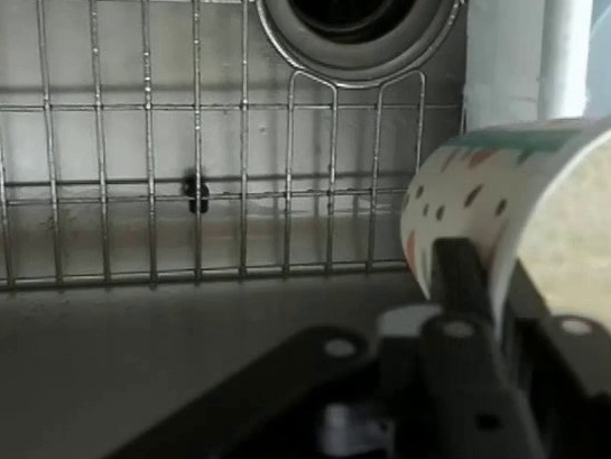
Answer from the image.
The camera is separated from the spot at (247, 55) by 0.476 m.
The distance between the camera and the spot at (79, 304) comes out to 0.491 m.
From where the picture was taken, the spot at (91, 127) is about 0.471 m away.
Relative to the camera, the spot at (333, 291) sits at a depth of 0.523 m.
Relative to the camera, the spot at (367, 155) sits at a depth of 0.512 m.
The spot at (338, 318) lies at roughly 0.502 m from the camera.
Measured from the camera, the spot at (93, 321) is 0.485 m away.
